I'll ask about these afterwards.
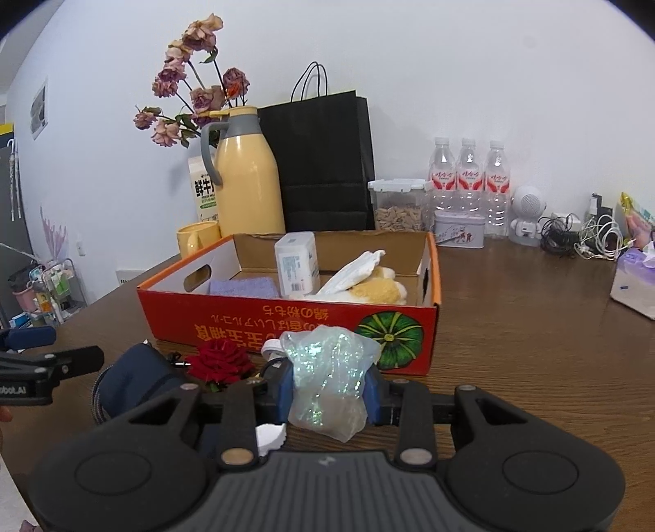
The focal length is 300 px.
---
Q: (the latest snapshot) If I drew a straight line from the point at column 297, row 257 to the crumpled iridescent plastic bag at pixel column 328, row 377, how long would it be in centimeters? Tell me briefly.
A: Close to 24.9 cm.
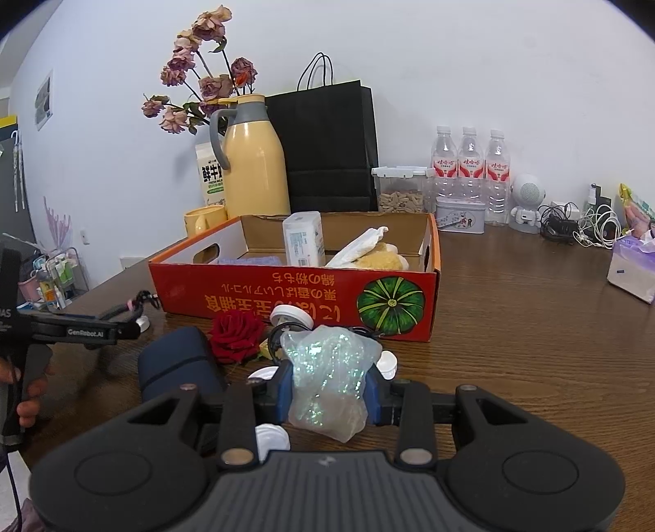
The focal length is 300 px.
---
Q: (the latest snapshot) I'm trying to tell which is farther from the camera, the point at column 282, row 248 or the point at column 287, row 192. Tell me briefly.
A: The point at column 287, row 192, I'd say.
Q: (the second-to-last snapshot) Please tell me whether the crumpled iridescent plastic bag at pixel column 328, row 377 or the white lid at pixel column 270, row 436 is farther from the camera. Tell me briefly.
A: The farther one is the white lid.
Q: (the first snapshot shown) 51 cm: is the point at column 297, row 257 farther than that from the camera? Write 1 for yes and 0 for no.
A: 0
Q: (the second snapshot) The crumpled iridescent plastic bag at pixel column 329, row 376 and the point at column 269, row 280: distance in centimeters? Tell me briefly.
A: That's roughly 17.1 cm.
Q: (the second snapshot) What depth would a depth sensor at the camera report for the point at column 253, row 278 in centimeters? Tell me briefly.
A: Close to 28.9 cm.
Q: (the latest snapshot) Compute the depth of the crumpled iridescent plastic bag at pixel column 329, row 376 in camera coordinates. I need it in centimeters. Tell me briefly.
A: Roughly 13.2 cm from the viewpoint.
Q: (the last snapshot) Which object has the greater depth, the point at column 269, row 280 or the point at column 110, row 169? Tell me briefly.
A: The point at column 110, row 169 is the farther one.
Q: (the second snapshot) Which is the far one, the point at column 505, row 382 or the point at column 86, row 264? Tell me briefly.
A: The more distant is the point at column 86, row 264.
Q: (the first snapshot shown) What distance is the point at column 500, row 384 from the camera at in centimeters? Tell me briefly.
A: I'd say 23.3 cm.
